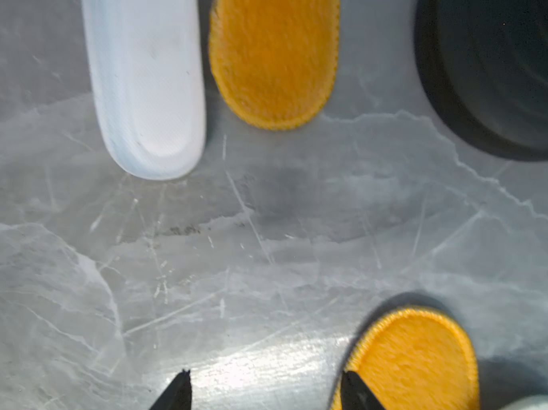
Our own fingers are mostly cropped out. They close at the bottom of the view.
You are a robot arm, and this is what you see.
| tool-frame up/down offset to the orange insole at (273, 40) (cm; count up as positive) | 11 |
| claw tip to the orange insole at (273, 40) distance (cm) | 14 |
